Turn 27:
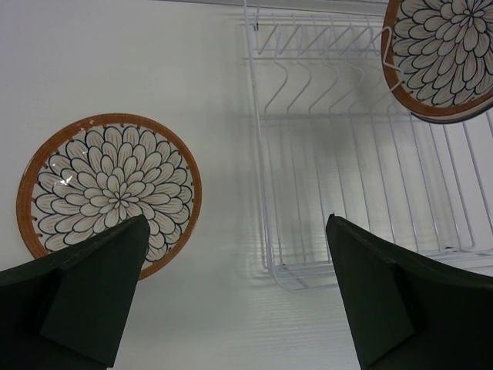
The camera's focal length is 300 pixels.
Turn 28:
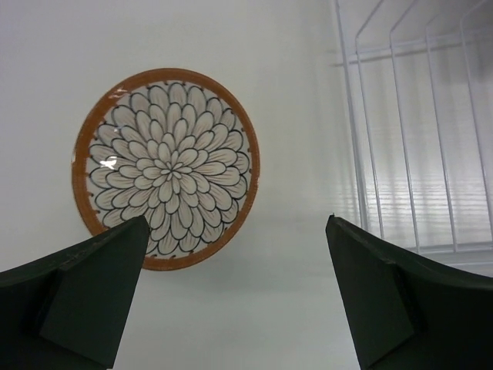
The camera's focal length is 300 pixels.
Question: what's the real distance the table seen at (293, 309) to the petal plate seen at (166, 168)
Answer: 20 cm

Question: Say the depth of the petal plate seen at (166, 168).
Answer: 33 cm

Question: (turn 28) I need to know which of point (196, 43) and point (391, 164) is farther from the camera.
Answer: Point (196, 43)

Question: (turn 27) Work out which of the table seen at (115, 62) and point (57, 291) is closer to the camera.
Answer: Point (57, 291)

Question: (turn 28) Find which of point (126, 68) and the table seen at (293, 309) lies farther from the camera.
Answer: Point (126, 68)

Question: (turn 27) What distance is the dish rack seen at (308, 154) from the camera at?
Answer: 42 cm

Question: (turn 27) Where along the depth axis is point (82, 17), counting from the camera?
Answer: 43 cm

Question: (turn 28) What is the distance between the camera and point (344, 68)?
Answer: 31 cm

